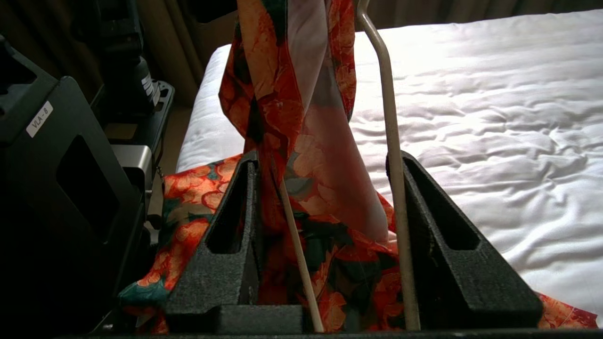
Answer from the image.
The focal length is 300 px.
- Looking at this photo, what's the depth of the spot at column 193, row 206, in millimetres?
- 441 mm
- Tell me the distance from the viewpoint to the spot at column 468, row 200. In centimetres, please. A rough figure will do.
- 45 cm
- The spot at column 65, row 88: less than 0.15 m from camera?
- No
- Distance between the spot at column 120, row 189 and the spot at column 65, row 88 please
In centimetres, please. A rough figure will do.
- 17 cm
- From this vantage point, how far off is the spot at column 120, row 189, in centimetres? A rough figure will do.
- 42 cm
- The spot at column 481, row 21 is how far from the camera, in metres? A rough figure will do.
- 0.84 m
